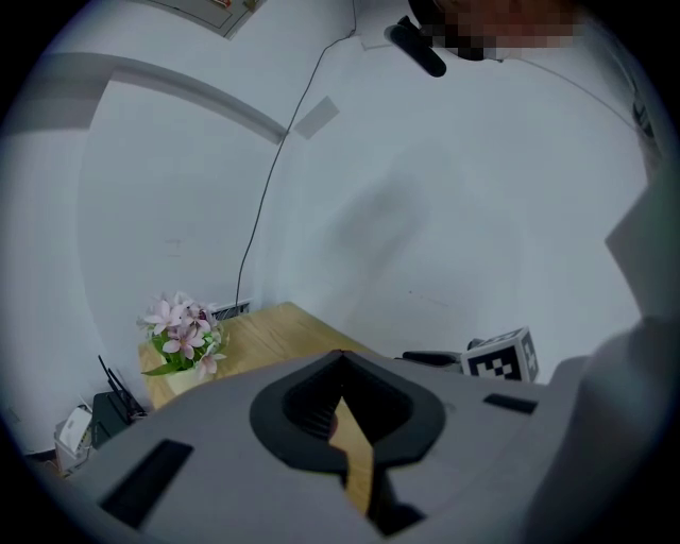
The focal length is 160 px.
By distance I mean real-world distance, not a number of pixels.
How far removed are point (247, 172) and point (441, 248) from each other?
2.437 feet

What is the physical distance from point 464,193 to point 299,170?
66.1 centimetres

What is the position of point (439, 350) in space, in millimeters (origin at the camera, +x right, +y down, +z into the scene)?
(341, 273, 468)

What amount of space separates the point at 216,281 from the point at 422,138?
92.9 centimetres

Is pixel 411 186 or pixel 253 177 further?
pixel 253 177

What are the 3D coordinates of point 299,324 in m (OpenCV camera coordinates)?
(-0.164, 0.214, 0.610)

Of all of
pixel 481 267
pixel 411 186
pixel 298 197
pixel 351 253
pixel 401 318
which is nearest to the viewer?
pixel 481 267

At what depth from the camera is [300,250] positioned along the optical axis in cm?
69.6

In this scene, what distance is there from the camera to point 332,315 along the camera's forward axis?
2.157 ft

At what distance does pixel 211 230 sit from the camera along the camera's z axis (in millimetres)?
482

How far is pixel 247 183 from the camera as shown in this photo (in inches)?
20.93

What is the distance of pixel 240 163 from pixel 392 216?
588mm

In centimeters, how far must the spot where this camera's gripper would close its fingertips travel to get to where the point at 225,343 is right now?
47.0

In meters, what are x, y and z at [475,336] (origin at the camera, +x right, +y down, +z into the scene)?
(0.440, 0.213, 0.409)

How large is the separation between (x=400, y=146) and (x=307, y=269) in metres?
0.597

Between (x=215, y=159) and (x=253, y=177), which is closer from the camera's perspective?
(x=215, y=159)

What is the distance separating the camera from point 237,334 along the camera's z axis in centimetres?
44.4

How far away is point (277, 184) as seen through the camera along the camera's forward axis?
62.4cm

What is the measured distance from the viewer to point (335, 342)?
0.572 metres

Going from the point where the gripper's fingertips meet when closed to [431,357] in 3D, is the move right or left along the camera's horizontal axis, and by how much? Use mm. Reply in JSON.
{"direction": "right", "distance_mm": 148}

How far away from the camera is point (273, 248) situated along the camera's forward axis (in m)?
0.717

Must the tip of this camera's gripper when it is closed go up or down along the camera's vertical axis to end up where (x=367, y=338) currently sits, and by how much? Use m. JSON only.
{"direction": "down", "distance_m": 0.210}

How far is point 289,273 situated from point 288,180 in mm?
432

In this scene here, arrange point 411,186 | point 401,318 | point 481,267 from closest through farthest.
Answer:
point 481,267, point 411,186, point 401,318

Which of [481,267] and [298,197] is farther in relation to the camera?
[298,197]

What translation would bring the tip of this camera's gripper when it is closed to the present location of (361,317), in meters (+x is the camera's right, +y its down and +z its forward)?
(0.074, 0.123, 0.485)

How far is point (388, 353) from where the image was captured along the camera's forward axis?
55.8cm
